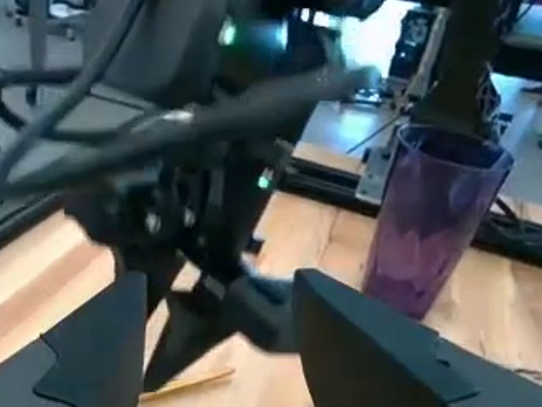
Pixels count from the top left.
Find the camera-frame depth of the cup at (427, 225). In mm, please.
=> Around 456 mm.
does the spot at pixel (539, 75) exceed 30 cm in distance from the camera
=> Yes
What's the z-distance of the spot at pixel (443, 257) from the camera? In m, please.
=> 0.472 m from the camera.
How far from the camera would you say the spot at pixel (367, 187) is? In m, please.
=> Roughly 0.689 m from the viewpoint.
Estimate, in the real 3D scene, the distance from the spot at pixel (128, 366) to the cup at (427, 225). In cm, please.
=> Straight line: 40.3 cm.
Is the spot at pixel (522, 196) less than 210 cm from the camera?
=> No
